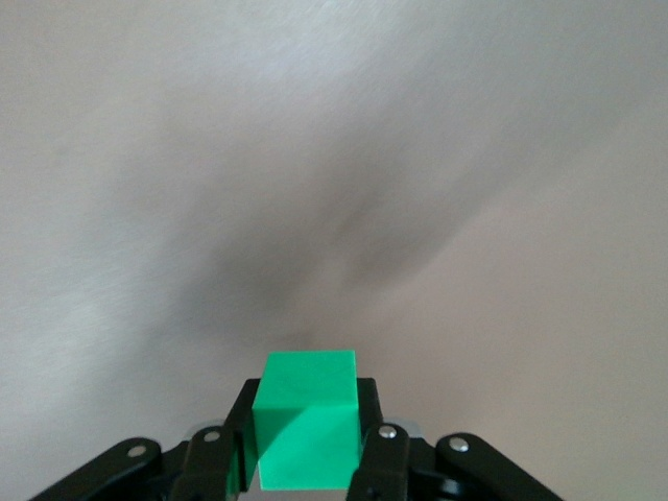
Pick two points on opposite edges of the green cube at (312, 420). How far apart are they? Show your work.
True size ≈ 3.5 cm
Opposite edges: (251, 420), (359, 420)
Size in the image = 359 - 251 = 108 px
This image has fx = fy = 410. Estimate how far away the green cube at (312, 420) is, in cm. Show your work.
Depth = focal length * true size / size in the image = 410 * 3.5 / 108 = 13.3 cm
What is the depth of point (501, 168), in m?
0.209
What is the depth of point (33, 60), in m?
0.170
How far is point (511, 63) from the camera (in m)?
0.191
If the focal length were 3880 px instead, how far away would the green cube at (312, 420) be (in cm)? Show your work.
Depth = focal length * true size / size in the image = 3880 * 3.5 / 108 = 125.7 cm
